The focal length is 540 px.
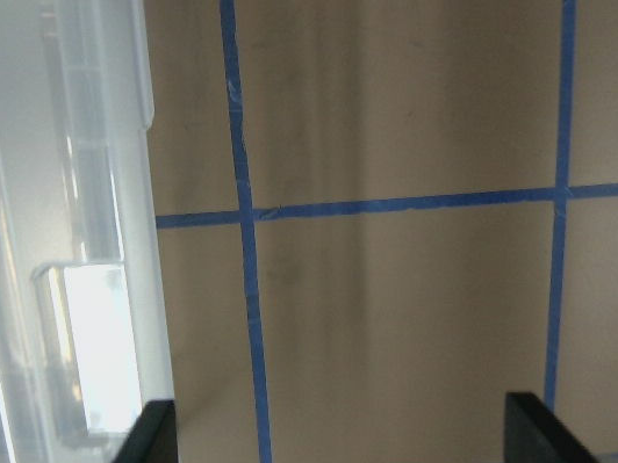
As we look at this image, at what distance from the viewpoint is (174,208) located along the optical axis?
39.1 cm

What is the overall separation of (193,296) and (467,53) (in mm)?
266

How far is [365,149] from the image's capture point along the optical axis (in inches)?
15.39

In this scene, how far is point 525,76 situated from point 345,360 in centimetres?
25.2

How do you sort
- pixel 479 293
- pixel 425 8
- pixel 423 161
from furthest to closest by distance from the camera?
pixel 479 293
pixel 423 161
pixel 425 8

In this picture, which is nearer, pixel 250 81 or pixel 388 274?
pixel 250 81

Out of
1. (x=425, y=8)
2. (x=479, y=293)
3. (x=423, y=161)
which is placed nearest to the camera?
(x=425, y=8)

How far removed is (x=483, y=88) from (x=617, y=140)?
111mm

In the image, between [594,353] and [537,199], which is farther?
[594,353]

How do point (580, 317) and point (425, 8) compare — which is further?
point (580, 317)

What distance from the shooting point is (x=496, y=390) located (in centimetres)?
45.0

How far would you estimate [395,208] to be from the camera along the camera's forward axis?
404mm

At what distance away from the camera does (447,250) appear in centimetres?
41.5

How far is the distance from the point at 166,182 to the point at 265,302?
0.382ft

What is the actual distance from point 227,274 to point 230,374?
0.271 ft

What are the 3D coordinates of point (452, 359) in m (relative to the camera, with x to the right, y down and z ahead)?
(0.115, 0.102, 0.439)

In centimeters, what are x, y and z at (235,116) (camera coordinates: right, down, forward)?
(-5.2, -8.1, 37.8)

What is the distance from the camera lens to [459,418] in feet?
1.488

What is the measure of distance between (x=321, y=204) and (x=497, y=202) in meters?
0.133

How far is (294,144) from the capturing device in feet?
1.267

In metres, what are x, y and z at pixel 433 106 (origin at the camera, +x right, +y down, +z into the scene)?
(0.089, -0.090, 0.387)

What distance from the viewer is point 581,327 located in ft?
1.446

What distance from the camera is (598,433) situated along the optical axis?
46.8cm
